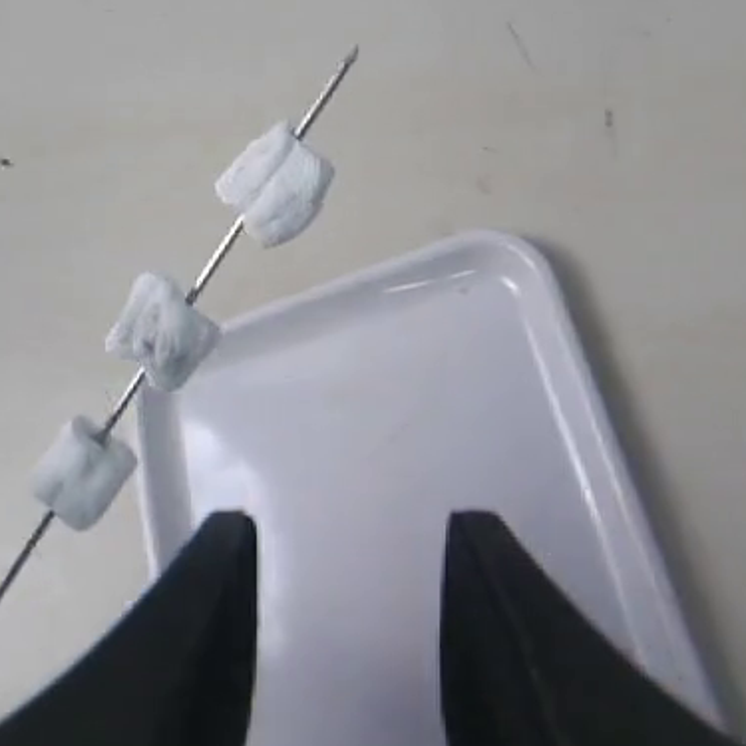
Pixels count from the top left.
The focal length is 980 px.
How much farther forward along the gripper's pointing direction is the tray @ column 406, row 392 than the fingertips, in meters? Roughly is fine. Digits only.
0.26
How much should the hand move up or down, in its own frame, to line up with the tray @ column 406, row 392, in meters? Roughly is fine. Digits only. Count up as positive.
-0.10
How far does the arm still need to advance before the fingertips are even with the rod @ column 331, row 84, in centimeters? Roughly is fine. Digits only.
37
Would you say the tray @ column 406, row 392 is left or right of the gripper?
right
